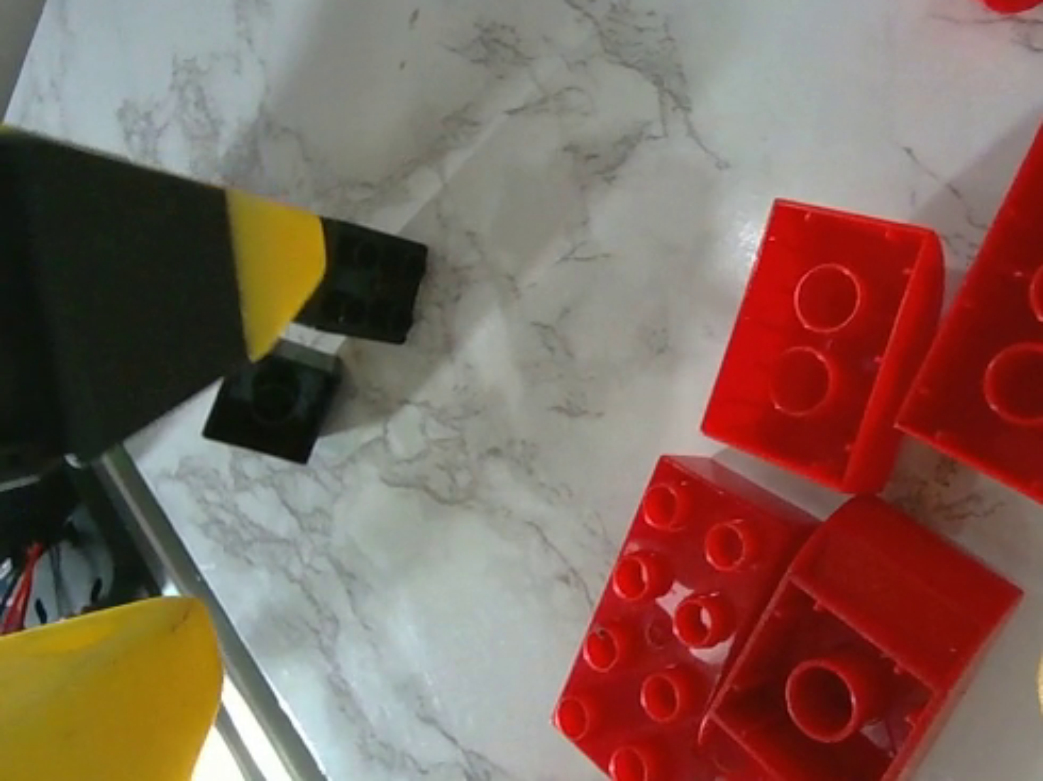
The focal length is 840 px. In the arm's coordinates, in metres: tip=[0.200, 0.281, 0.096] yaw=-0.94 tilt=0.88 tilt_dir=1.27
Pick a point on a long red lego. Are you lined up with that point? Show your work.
Long red lego: pixel (707, 550)
Spot straight below the gripper: (841, 607)
Offset right in the picture ≈ -0.024 m
Offset up in the picture ≈ 0.009 m
Picture right, in the arm's axes = (cos(yaw), sin(yaw)) = (cos(-0.94), sin(-0.94)) = (0.590, -0.808)
Picture up, in the arm's axes = (-sin(yaw), cos(yaw)) = (0.808, 0.590)
Move = offset right * picture right + offset up * picture up = -0.024 * (0.590, -0.808) + 0.009 * (0.808, 0.590) = (-0.007, 0.025) m
Goal = tip + move = (0.200, 0.281) + (-0.007, 0.025) = (0.193, 0.306) m
Distance to move = sqrt((-0.007)^2 + 0.025^2) = 0.026 m
Lined up (within 0.02 m)? 0.026 >= 0.02, so no
